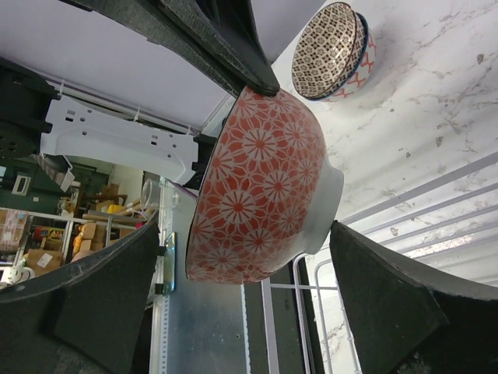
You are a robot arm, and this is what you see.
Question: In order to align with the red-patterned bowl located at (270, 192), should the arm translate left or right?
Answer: Right

